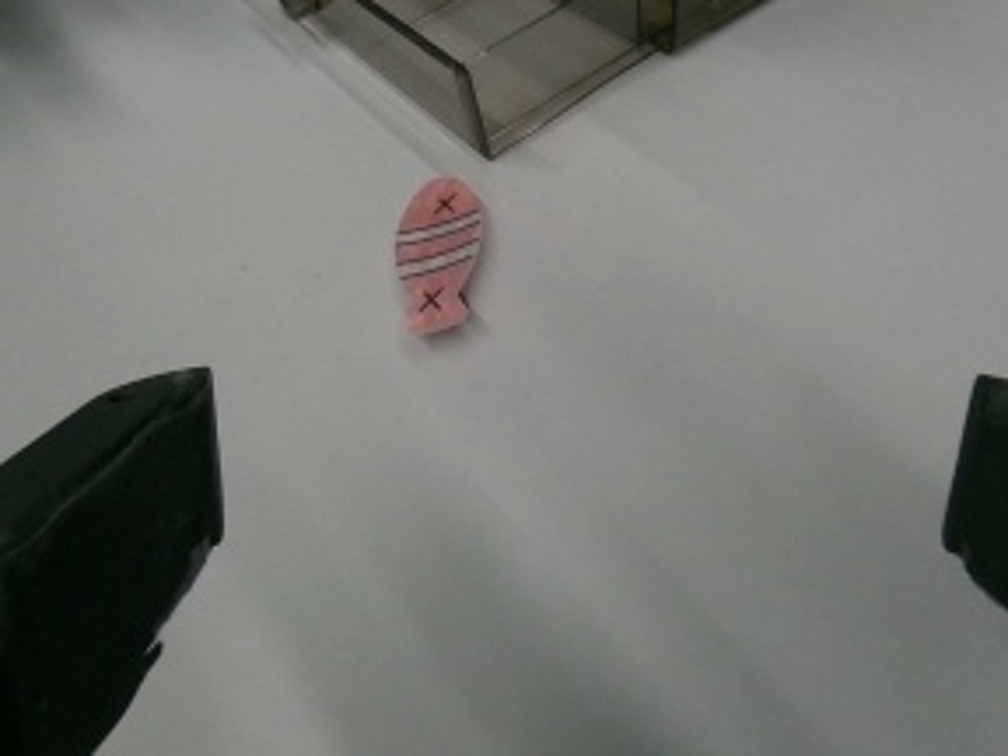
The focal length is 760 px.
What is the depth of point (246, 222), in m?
0.221
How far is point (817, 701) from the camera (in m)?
0.126
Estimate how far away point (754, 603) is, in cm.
13.7
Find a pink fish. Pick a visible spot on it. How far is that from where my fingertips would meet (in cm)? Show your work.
Where the fingertips would meet: at (562, 380), depth ≈ 11.2 cm
Pink fish: at (439, 239), depth ≈ 19.8 cm
Ahead = object depth - fingertip depth = 19.8 - 11.2 = 8.6 cm
Right of the fingertips ≈ -2.5 cm
Down from the fingertips ≈ -3.1 cm
Distance = √(ahead² + right² + down²) = √(8.6² + (-2.5)² + (-3.1)²) = 9.5 cm
